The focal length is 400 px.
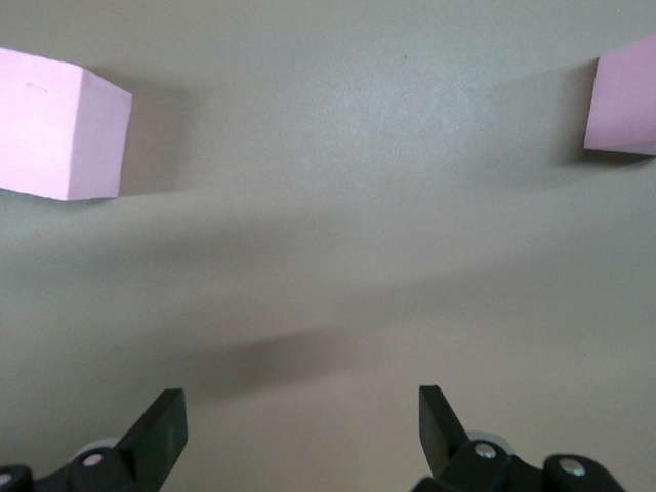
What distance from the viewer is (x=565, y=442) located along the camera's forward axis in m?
0.306

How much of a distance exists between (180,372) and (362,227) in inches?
6.21

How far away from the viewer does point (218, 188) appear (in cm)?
25.0

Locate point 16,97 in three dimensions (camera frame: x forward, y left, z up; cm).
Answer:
(17.8, 14.2, 6.8)

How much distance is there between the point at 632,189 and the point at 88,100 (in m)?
0.341

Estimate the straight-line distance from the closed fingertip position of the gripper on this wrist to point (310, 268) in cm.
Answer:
11.1

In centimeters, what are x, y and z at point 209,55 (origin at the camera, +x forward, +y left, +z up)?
(23.7, 7.3, 11.5)

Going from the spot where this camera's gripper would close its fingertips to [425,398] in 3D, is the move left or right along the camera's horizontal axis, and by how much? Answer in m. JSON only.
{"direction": "right", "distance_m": 0.044}

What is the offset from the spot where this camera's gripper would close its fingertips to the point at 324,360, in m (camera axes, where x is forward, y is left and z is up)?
(0.113, -0.007, -0.019)

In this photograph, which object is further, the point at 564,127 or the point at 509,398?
the point at 509,398

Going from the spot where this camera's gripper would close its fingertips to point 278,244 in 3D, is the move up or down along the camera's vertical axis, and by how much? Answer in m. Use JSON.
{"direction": "up", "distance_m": 0.062}

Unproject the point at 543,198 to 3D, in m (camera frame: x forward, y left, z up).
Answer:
(0.270, -0.146, 0.034)

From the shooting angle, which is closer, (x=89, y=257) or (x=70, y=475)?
(x=70, y=475)

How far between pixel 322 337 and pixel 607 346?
0.215 metres

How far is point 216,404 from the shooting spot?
275mm

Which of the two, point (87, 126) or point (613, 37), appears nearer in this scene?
point (87, 126)

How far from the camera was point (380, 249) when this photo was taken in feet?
0.874

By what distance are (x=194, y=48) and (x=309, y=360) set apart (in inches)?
8.35

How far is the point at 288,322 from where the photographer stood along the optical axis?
0.884 ft

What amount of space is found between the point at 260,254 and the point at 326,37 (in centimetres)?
14.1

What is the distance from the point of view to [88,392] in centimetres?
26.6

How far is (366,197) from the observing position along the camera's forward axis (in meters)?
0.260

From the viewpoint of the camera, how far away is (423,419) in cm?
14.3

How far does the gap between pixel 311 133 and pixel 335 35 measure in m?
0.061

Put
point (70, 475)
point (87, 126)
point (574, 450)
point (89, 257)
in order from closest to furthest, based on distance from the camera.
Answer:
point (70, 475)
point (87, 126)
point (89, 257)
point (574, 450)

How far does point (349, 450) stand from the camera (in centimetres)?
29.0

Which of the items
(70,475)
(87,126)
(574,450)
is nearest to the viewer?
(70,475)
